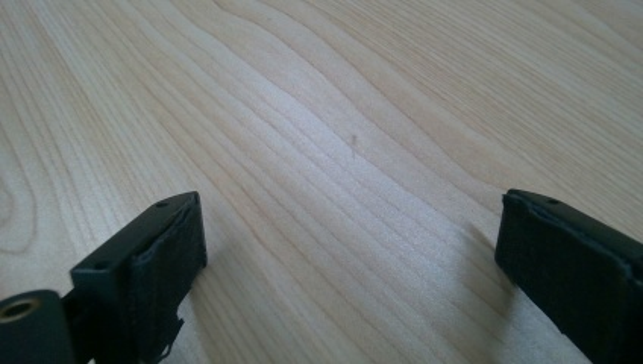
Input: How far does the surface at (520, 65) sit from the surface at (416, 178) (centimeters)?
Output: 7.5 cm
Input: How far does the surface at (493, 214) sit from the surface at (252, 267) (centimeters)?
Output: 7.9 cm
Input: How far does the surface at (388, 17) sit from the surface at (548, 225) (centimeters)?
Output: 12.0 cm
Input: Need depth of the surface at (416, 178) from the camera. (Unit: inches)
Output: Maybe 4.4 in.
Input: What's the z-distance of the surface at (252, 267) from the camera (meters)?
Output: About 0.098 m from the camera.
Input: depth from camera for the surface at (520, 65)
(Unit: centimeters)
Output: I'd estimate 13.9 cm.
